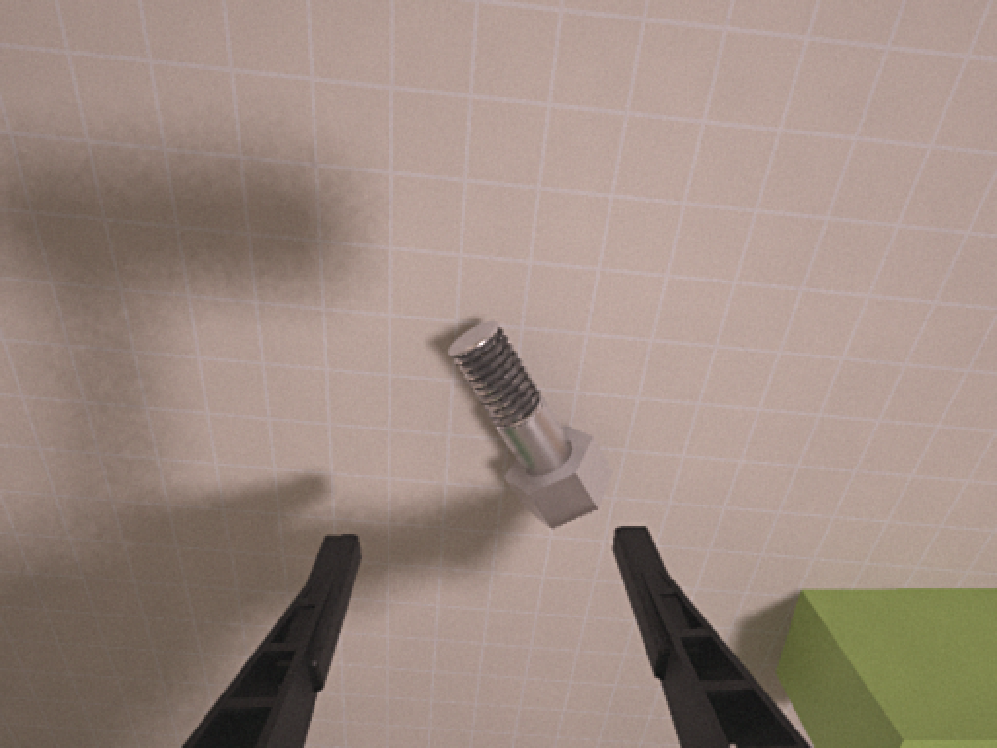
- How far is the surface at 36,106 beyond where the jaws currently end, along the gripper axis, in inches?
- Approx. 1.7 in.
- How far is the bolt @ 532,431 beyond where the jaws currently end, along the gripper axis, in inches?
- Approx. 0.7 in.
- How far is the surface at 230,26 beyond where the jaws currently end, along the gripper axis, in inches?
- Approx. 1.6 in.
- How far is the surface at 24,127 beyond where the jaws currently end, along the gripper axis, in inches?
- Approx. 1.7 in.
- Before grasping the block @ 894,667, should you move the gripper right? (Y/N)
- Y.
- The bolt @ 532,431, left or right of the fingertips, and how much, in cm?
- Maybe 1.2 cm right.
